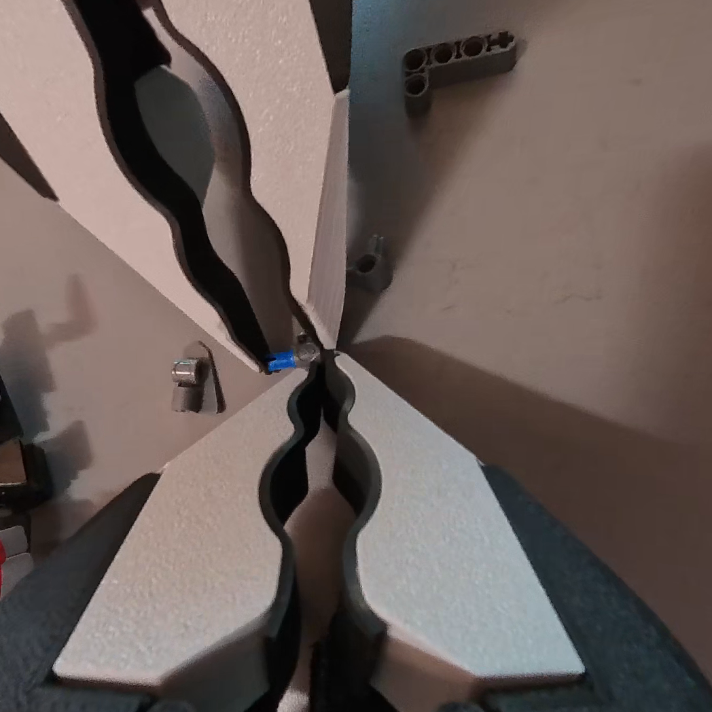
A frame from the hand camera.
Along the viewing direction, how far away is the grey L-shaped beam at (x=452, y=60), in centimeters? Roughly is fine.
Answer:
17 cm
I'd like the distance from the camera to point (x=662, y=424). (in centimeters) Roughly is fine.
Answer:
13 cm
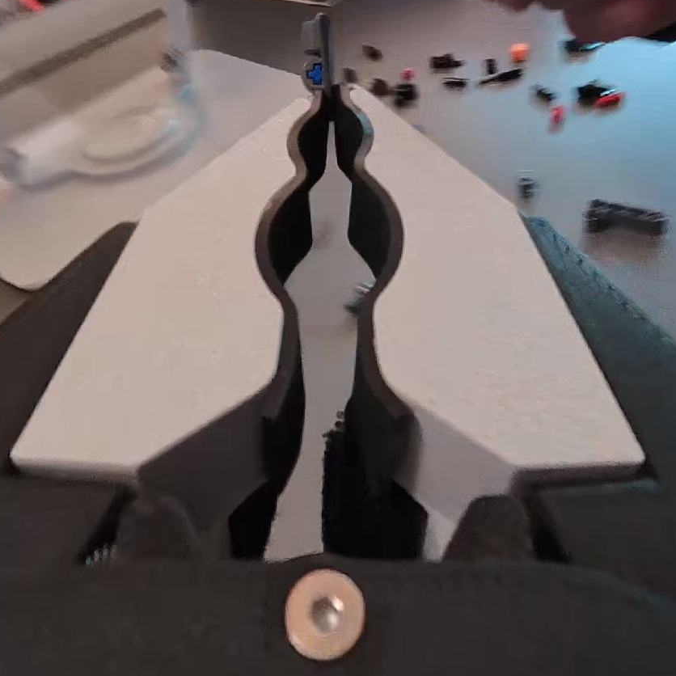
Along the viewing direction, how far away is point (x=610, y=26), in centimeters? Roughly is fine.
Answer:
22 cm
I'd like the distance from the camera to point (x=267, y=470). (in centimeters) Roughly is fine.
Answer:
8 cm
